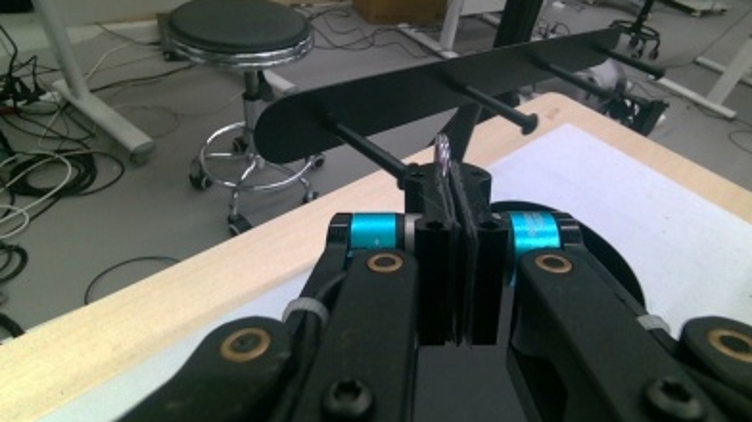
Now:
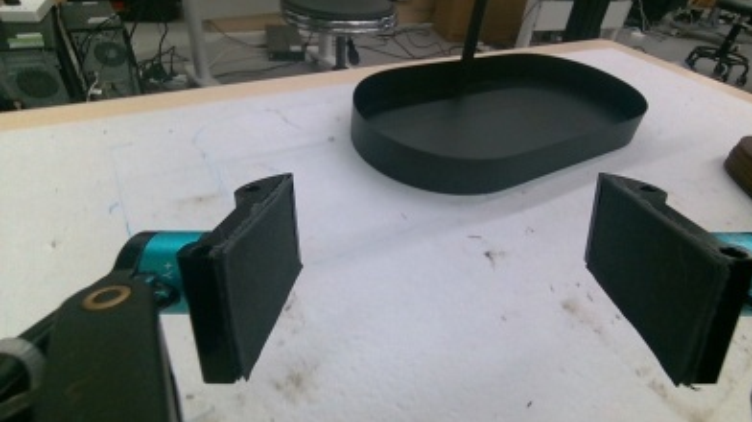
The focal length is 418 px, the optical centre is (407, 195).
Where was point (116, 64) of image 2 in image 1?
out of view
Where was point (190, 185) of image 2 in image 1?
out of view
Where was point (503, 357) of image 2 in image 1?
out of view
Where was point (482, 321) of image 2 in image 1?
out of view
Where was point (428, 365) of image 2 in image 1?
out of view
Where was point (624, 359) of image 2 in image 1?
out of view
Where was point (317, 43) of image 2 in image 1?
hidden
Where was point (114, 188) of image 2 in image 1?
out of view
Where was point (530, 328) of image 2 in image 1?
out of view
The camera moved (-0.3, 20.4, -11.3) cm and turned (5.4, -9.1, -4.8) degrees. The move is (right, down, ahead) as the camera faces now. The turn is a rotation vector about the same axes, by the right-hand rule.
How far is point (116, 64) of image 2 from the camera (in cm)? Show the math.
In image 1: out of view, so can't triangulate
Estimated depth ~ 131.1 cm
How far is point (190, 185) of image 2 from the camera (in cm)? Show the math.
In image 1: out of view, so can't triangulate
Estimated depth ~ 26.4 cm
